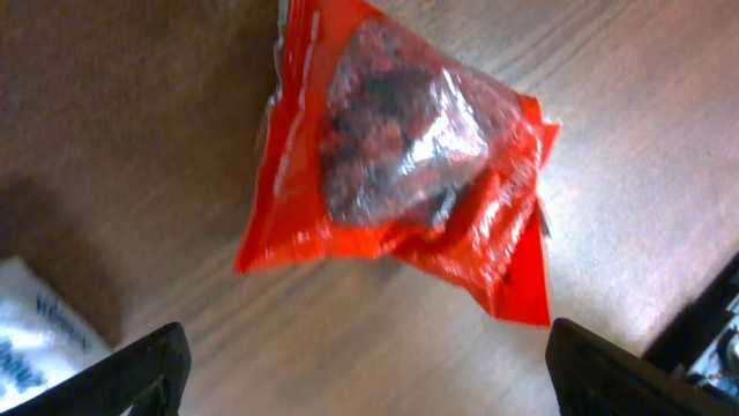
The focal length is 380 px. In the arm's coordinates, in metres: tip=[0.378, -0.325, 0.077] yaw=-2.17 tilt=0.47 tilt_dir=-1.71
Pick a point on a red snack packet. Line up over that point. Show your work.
Red snack packet: pixel (363, 142)
Going straight down, the gripper lands at: (290, 240)
Error right in the image: about 0.010 m
Error up in the image: about 0.048 m
Image right, in the arm's axes = (cos(yaw), sin(yaw)) = (cos(-2.17), sin(-2.17)) = (-0.564, -0.826)
Image up, in the arm's axes = (-sin(yaw), cos(yaw)) = (0.826, -0.564)
Move = error right * image right + error up * image up = 0.010 * (-0.564, -0.826) + 0.048 * (0.826, -0.564) = (0.034, -0.035) m
New position = tip + move = (0.378, -0.325) + (0.034, -0.035) = (0.412, -0.360) m
Distance to move = sqrt(0.034^2 + (-0.035)^2) = 0.049 m
Lined up before the move (within 0.02 m)? 0.049 >= 0.02, so no
